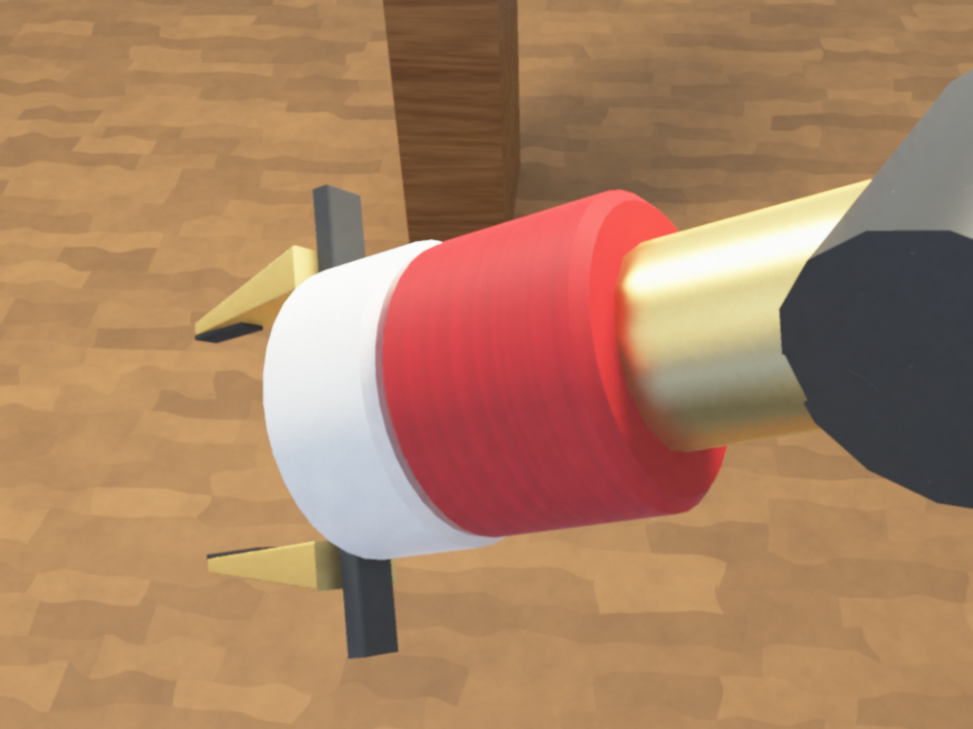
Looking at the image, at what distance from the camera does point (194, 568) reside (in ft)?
5.271

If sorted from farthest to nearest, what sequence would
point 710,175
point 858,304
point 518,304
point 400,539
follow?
point 710,175, point 400,539, point 518,304, point 858,304

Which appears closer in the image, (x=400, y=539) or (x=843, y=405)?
(x=843, y=405)

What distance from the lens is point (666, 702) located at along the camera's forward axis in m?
1.442

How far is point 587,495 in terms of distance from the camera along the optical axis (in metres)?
0.238

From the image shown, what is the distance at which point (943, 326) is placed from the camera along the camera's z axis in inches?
7.45

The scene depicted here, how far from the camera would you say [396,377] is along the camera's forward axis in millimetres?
248

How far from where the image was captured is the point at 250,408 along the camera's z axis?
180.9cm

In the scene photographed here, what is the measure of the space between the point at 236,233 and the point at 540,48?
822 mm

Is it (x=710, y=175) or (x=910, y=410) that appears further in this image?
(x=710, y=175)

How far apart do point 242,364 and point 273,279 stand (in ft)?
5.274

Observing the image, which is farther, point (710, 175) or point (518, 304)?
point (710, 175)

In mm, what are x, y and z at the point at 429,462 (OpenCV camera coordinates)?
(-12, 21, 248)

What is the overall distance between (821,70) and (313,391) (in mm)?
2350

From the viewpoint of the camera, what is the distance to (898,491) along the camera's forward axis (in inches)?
65.12

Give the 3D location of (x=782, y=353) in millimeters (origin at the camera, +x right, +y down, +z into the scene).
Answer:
(55, -2, 215)

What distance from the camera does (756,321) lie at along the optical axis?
0.217 m

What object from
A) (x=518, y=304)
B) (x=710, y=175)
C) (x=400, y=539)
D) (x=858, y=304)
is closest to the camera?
(x=858, y=304)

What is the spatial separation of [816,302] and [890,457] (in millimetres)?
35

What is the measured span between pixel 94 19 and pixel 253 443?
1.391 m

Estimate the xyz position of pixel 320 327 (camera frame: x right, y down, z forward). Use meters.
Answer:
(-0.038, -0.008, 0.263)

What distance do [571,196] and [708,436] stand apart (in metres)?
1.943

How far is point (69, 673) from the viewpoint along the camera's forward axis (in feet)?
4.923
